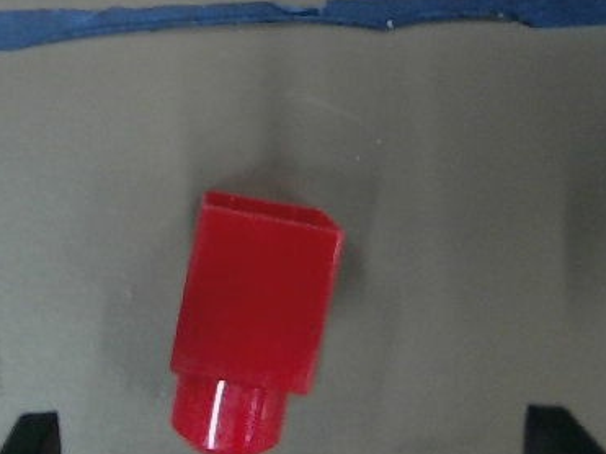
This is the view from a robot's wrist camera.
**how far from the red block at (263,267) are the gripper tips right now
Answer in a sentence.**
The red block at (263,267) sits 33 mm from the gripper's fingertips.

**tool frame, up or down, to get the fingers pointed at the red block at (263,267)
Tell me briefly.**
The gripper should go up.

